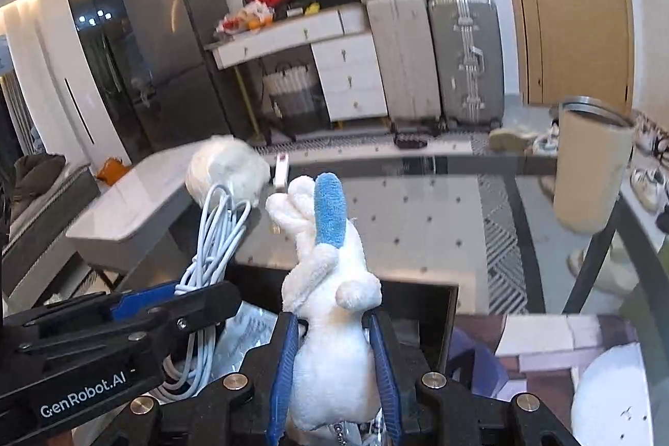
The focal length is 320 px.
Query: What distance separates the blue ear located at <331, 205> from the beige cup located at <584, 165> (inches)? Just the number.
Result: 9.8
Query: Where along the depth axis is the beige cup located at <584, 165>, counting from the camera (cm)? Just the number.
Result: 21.0
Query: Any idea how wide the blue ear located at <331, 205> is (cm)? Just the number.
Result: 1.2
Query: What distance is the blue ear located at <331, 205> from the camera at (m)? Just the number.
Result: 0.125
